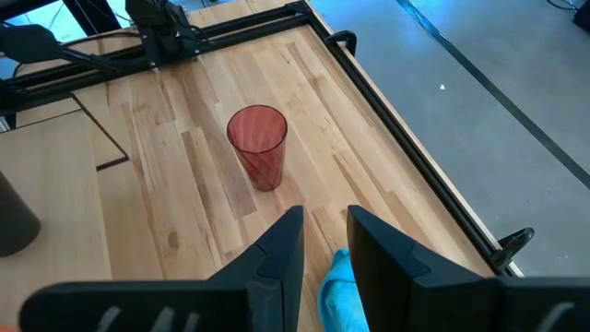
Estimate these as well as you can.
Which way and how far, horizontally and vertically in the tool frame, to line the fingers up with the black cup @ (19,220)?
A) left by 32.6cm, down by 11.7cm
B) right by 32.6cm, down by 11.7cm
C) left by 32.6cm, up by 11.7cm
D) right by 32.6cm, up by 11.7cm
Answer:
A
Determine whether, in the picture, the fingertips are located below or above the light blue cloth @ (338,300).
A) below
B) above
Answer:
B
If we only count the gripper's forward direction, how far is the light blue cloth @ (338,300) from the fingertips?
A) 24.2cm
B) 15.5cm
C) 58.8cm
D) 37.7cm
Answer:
A
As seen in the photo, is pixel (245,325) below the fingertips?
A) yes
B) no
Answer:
A
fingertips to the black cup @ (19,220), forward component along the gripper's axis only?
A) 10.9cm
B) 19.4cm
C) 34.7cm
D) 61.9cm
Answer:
B
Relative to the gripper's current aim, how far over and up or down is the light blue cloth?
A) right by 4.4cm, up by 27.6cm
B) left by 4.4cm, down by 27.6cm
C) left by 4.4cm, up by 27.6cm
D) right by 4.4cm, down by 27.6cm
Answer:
D
